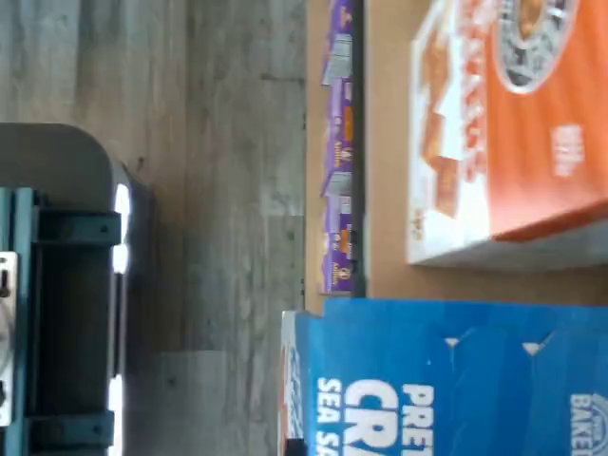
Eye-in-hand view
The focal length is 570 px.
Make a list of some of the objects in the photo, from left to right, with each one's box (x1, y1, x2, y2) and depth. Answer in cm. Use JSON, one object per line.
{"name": "small purple box", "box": [320, 196, 352, 294], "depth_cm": 80.0}
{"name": "small purple box", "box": [321, 0, 353, 86], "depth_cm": 94.1}
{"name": "small purple box", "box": [321, 79, 353, 197], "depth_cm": 81.7}
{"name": "orange snack box", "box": [407, 0, 608, 271], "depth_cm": 19.5}

